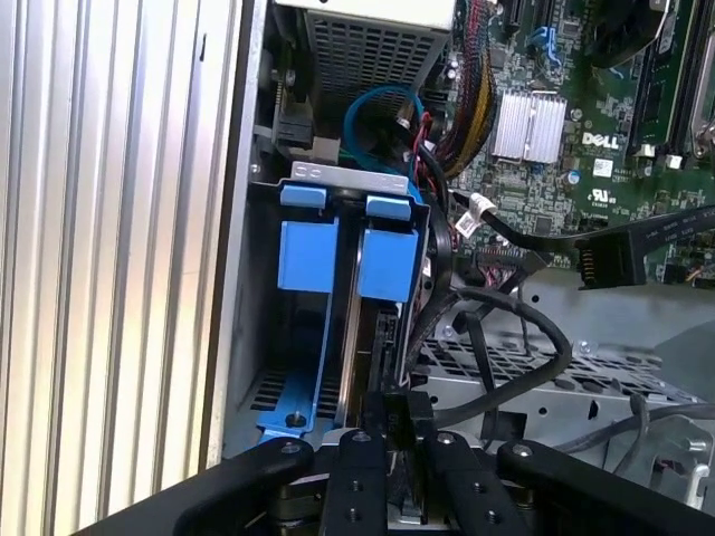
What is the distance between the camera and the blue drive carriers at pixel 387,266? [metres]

0.168 m

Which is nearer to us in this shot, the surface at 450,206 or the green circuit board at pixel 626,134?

The surface at 450,206

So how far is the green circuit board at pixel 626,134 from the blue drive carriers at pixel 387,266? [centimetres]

23.7 cm

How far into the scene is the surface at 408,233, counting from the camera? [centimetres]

17.2 cm

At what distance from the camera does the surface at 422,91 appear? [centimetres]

28.9 cm

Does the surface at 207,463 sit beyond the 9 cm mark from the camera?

Yes

